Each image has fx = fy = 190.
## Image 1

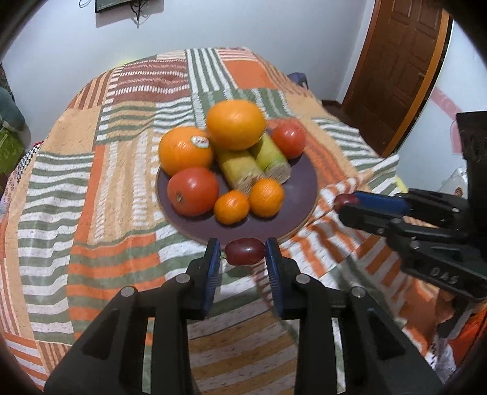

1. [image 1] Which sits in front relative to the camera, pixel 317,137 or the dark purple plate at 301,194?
The dark purple plate at 301,194.
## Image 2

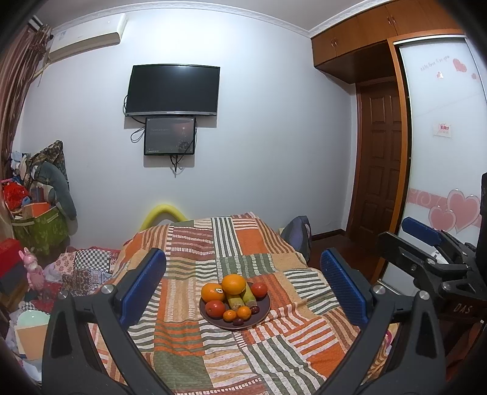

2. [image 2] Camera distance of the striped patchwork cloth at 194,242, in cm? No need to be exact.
73 cm.
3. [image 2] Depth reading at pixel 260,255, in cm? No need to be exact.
72 cm.
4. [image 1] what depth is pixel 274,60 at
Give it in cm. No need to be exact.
119 cm.
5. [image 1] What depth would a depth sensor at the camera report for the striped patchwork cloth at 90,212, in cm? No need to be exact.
18 cm.
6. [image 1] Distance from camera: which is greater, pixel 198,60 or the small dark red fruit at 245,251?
Pixel 198,60.
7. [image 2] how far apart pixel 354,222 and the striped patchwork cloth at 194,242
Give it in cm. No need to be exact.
210 cm.
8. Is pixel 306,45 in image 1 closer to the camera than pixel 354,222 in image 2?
Yes.
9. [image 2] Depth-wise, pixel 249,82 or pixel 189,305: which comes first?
Pixel 189,305.
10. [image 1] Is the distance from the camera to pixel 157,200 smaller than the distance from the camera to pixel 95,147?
Yes.
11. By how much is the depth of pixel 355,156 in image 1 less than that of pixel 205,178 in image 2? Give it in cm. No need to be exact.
123 cm.
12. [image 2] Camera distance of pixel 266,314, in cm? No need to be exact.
40 cm.
